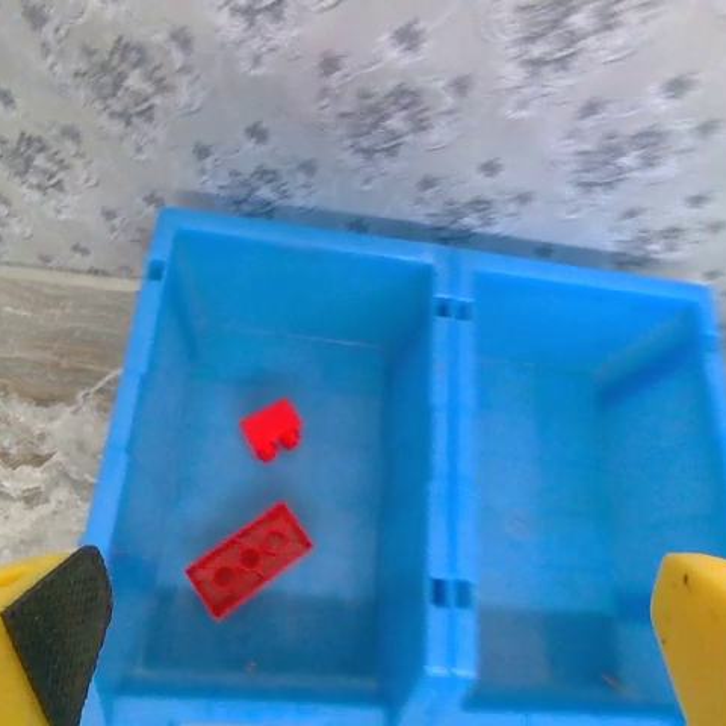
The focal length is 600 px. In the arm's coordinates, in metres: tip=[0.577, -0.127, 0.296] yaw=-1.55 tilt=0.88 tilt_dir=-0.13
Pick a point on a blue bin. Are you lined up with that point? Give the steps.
Blue bin: pixel (439, 378)
Spot straight below the gripper: (293, 618)
Error right in the image ≈ 0.060 m
Error up in the image ≈ 0.106 m
Image right, in the arm's axes = (cos(yaw), sin(yaw)) = (cos(-1.55), sin(-1.55)) = (0.021, -1.000)
Image up, in the arm's axes = (-sin(yaw), cos(yaw)) = (1.000, 0.021)
Move = error right × image right + error up × image up = 0.060 × (0.021, -1.000) + 0.106 × (1.000, 0.021) = (0.107, -0.058) m
Goal = tip + move = (0.577, -0.127) + (0.107, -0.058) = (0.684, -0.185) m
Distance to move = √(0.107² + (-0.058)²) = 0.122 m
Lined up (within 0.02 m)? 0.122 ≥ 0.02, so no
